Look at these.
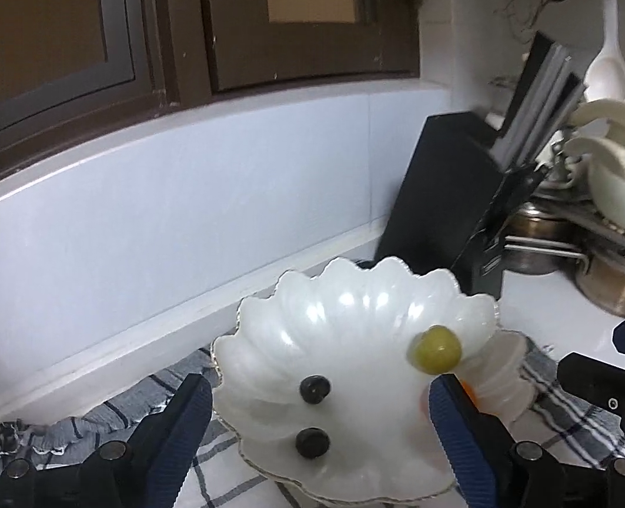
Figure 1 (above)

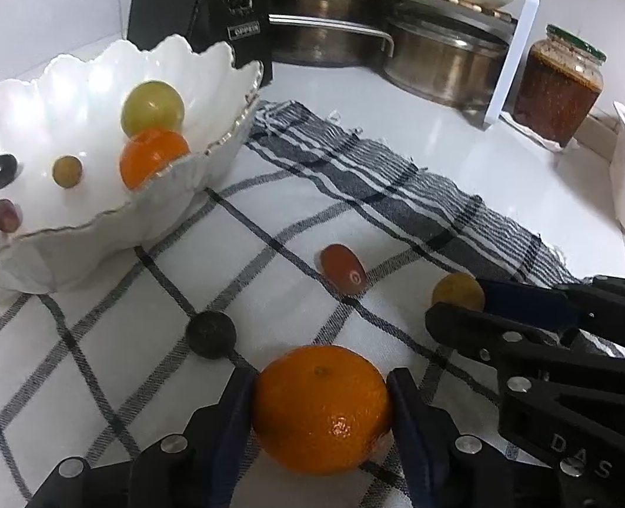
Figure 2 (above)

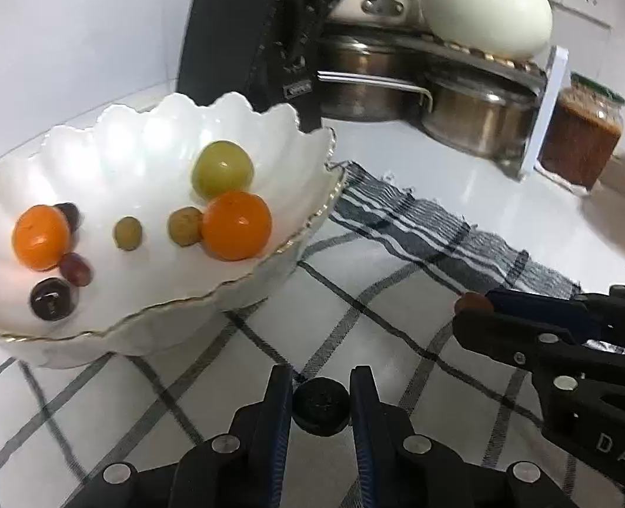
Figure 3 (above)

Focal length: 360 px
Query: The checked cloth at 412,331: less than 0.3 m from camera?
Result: Yes
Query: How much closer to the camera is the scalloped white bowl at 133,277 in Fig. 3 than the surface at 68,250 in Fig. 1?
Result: 0.070 m
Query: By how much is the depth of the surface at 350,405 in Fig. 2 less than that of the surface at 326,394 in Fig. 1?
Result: 0.221 m
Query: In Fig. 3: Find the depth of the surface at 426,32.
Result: 0.369 m
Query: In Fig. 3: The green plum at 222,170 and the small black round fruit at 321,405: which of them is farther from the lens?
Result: The green plum
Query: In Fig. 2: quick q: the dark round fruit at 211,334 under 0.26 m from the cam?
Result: Yes
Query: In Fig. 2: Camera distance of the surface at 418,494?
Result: 0.068 m
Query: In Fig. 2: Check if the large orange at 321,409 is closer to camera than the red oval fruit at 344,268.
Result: Yes
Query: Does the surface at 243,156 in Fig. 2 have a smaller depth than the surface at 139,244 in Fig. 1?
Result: Yes
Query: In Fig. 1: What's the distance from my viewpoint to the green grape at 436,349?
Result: 0.317 m
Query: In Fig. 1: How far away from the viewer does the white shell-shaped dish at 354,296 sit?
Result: 0.408 m
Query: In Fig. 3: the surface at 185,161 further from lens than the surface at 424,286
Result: Yes
